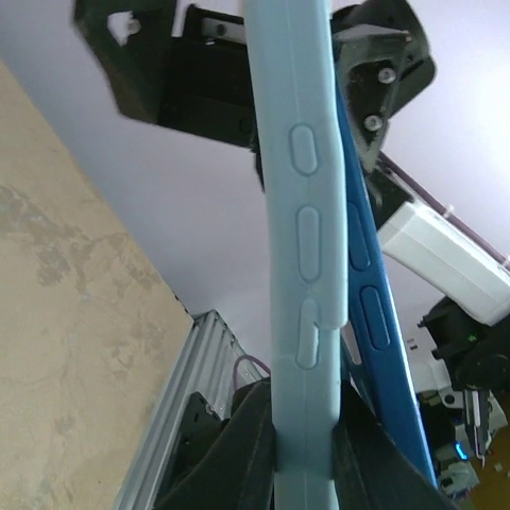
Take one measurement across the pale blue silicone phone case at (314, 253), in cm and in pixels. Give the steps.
Actual span ≈ 1.1 cm
Edges: (271, 256), (346, 251)
Span in the image = √((346 - 271)² + (256 - 251)²) = 75 px
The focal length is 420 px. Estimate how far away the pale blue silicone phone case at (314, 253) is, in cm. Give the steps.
Distance = focal length × actual span / span in the image = 420 × 1.1 / 75 = 6.2 cm
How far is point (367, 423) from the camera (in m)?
0.070
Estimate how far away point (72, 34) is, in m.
0.613
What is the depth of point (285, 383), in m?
0.068
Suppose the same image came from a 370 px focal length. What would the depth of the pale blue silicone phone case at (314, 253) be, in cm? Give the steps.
Distance = focal length × actual span / span in the image = 370 × 1.1 / 75 = 5.4 cm
